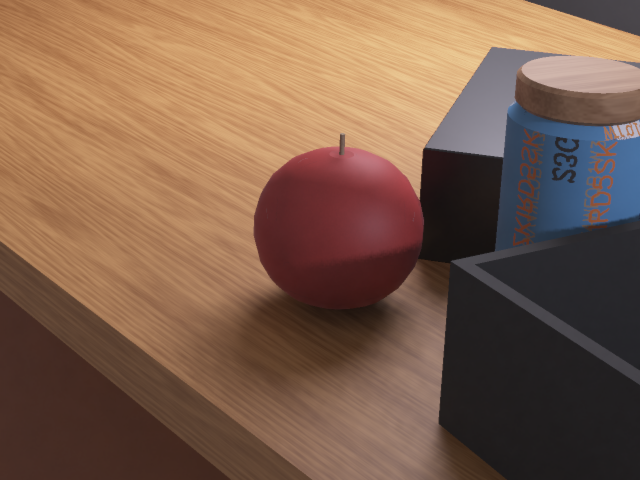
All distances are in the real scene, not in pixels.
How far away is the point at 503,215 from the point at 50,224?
0.262 m

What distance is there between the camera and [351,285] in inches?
26.83

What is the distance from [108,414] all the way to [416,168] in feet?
2.441

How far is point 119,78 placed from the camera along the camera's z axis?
1.048 m

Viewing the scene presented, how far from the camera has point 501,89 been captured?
84.5cm

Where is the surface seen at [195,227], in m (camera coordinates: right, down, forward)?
(-0.068, -0.007, 0.803)

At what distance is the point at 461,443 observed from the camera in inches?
23.79

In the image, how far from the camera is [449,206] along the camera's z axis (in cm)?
75.7

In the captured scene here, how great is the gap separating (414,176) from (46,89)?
0.943 ft

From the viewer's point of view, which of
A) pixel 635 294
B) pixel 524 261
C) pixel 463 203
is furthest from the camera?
pixel 463 203

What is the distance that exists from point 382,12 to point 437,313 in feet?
1.891

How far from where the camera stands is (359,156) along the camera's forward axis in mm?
696

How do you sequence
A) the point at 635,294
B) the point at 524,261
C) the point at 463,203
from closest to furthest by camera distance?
the point at 524,261 → the point at 635,294 → the point at 463,203

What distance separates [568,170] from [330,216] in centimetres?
11.0

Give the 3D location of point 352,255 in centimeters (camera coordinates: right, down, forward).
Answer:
(1.5, 0.7, 67.3)

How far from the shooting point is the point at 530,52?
0.919 meters

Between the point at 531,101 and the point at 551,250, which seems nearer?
the point at 551,250

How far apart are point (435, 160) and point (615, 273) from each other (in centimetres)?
14.9

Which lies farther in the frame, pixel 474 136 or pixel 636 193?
pixel 474 136

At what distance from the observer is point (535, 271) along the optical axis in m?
0.605

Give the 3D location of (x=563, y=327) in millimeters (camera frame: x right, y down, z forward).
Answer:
(89, 32, 537)

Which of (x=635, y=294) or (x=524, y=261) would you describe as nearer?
(x=524, y=261)

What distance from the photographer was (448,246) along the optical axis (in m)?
0.766
